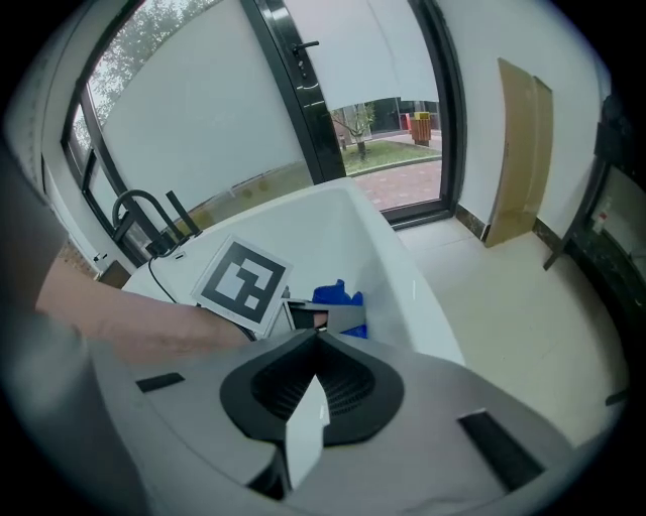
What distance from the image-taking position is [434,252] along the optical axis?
737 millimetres

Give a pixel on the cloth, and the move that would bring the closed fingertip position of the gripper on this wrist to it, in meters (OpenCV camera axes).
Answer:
(338, 296), offset (0.031, 0.003, 0.099)

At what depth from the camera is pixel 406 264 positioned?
148 millimetres

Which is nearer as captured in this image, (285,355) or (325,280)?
(285,355)

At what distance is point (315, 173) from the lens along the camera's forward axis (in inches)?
29.67

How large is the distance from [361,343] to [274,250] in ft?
1.366

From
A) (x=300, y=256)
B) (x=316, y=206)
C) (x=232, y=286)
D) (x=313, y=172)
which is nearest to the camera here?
(x=232, y=286)

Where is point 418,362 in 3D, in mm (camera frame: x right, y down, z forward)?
(47, 51, 57)

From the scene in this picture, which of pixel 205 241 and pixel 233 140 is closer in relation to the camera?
pixel 205 241

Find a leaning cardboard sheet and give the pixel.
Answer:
[521,152]

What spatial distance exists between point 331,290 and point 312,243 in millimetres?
247

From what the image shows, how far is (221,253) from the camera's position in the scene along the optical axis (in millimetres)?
114

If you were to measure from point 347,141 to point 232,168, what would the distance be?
26.07 inches

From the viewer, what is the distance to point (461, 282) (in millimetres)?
566

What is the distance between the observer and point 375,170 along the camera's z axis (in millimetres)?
820

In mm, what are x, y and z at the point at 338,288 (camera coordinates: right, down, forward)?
(24, 45, 209)

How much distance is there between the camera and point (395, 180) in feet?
2.788

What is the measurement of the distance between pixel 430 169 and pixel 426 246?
0.507 metres

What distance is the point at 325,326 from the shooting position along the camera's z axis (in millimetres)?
160
